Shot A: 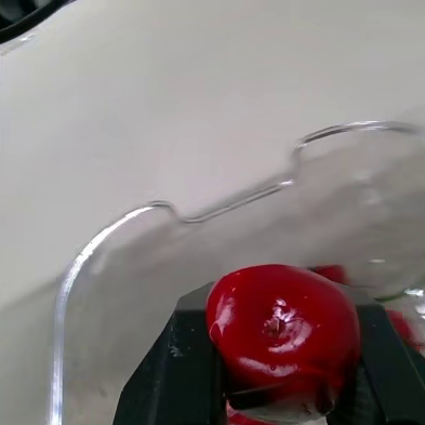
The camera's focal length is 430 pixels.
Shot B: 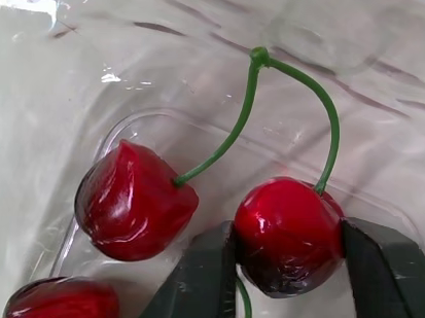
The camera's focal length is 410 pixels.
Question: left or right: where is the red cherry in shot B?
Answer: Left

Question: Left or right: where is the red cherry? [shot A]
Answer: Right

